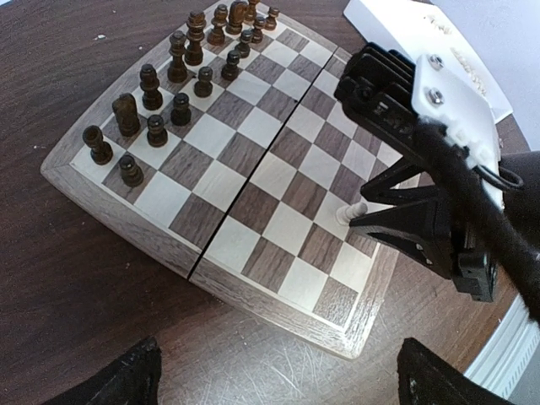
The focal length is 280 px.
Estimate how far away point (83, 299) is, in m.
0.17
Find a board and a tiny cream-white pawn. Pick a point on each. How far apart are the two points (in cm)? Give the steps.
Board: at (233, 207), depth ≈ 19.9 cm
Tiny cream-white pawn: at (346, 214), depth ≈ 21.8 cm
Gap across the image ≈ 8.5 cm
Depth gap = 21.8 - 19.9 = 1.9 cm
Straight-line distance = sqrt(gap across the image^2 + depth gap^2) = sqrt(8.5^2 + 1.9^2) = 8.7 cm
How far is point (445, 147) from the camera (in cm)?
8.8
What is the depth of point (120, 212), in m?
0.17
